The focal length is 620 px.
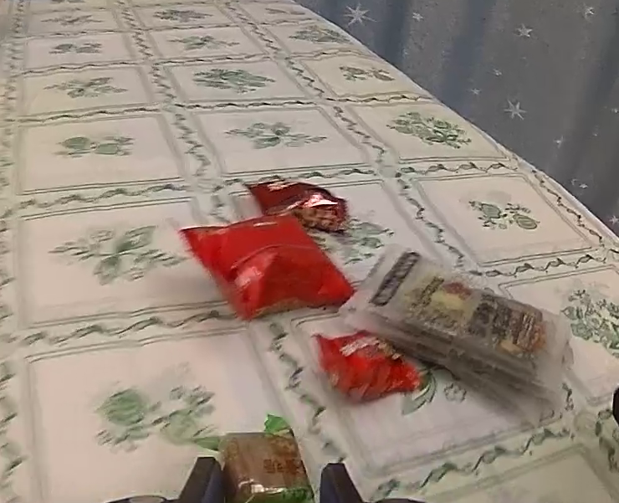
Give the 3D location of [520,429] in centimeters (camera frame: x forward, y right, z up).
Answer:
(20.8, 7.6, -6.2)

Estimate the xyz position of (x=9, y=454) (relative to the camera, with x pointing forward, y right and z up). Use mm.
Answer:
(167, -91, -60)

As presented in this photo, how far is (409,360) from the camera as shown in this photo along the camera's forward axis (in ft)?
0.744

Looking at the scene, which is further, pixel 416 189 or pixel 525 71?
pixel 525 71

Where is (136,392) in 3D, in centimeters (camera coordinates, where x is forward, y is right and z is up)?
(19.6, -5.7, -4.6)

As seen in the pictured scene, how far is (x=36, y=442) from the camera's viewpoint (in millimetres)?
173

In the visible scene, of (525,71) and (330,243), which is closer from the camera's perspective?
(330,243)

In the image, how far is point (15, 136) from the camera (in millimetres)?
314

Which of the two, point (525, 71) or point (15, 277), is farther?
point (525, 71)

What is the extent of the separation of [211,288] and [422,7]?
62.9 cm

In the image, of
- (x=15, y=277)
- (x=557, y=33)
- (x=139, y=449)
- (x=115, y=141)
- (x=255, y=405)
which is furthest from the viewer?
(x=557, y=33)

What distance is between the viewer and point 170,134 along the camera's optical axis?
0.335 meters

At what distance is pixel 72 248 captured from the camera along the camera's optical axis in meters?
0.249

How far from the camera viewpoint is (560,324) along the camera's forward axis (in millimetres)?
230

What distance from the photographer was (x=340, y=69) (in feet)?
1.479

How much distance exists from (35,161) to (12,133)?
38mm

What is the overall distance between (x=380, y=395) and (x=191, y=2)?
48.6 centimetres

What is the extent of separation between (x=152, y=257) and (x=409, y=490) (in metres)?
0.139

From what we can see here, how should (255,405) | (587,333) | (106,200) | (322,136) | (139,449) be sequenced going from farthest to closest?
(322,136) > (106,200) > (587,333) > (255,405) > (139,449)

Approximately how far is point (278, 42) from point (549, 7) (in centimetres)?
42.8

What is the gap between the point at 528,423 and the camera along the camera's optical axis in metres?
0.211

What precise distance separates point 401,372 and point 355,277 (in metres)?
0.063

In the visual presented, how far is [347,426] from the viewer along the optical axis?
0.199 meters
